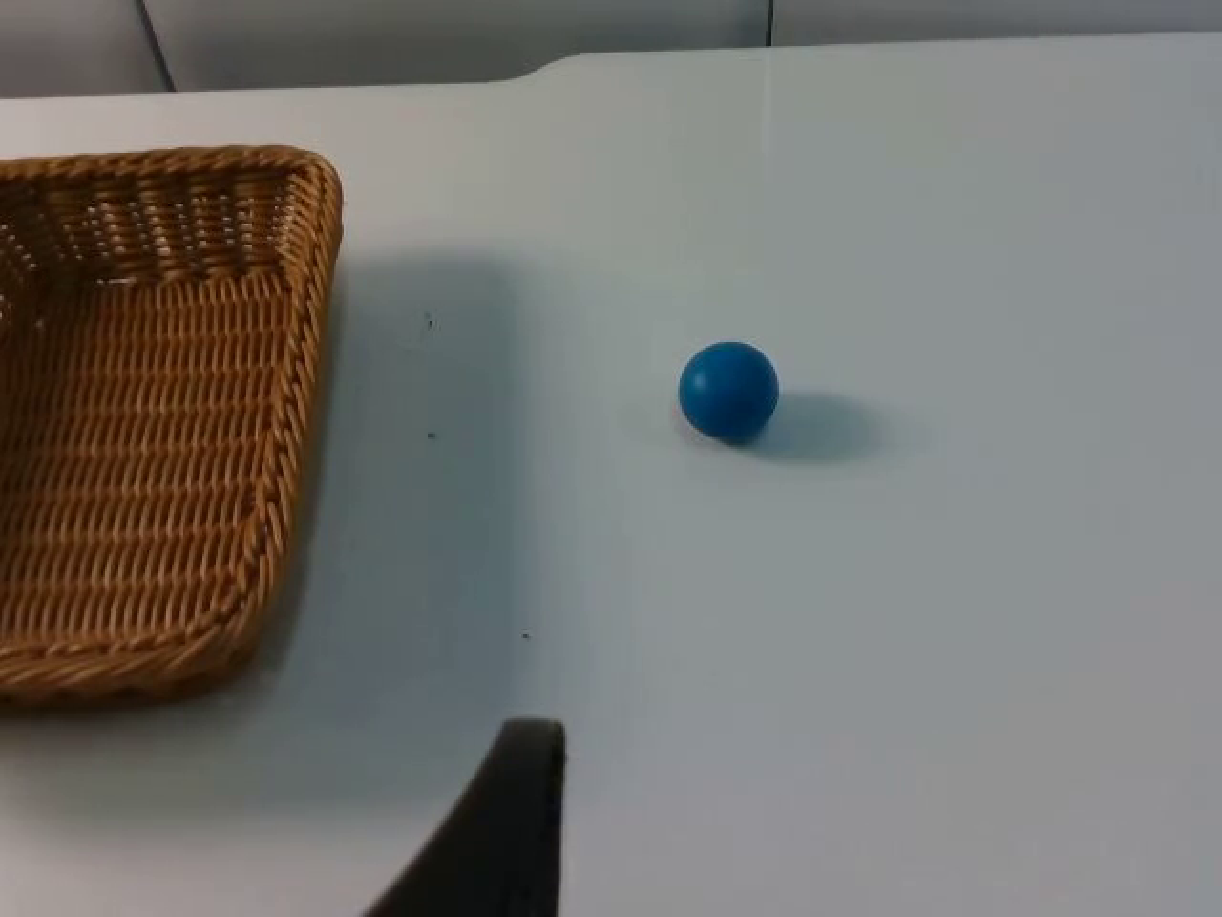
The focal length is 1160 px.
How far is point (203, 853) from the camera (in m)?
0.416
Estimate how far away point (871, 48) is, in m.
0.761
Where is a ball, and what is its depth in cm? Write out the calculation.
Position in the image: (728, 390)
Opposite edges: (680, 375), (776, 407)
Span in the image = √((776 − 680)² + (407 − 375)²) = 101 px
True span ≈ 4.5 cm
Distance = focal length × true span ÷ span in the image = 1160 × 4.5 ÷ 101 = 51.7 cm
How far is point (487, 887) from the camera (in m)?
0.083
